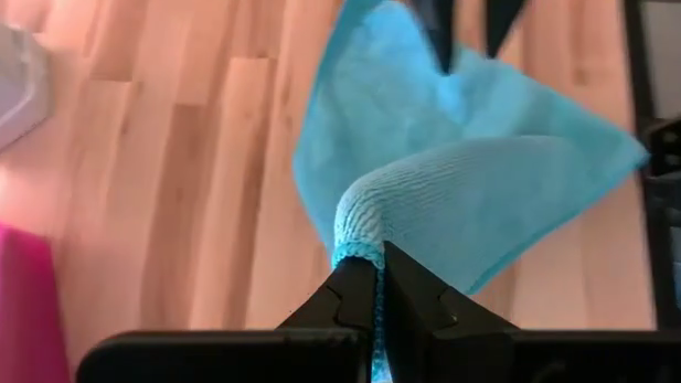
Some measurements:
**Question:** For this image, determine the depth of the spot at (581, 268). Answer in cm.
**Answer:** 27.3 cm.

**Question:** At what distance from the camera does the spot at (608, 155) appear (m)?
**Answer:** 0.287 m.

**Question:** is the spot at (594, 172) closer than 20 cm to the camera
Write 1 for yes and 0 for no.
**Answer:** 0

